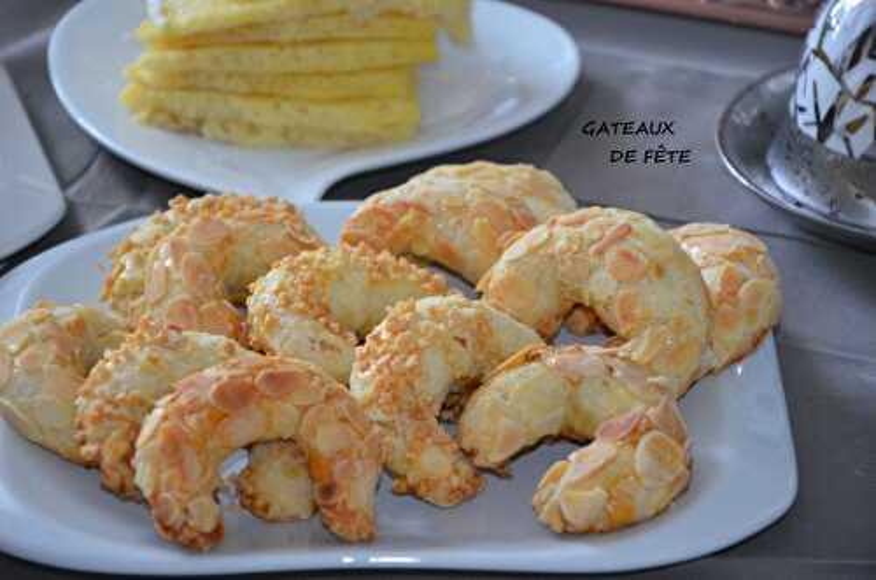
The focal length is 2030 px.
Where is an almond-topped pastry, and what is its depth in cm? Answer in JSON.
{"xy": [247, 423], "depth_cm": 58.7}
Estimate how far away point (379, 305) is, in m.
0.658
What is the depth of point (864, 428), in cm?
68.7
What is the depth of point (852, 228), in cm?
77.3
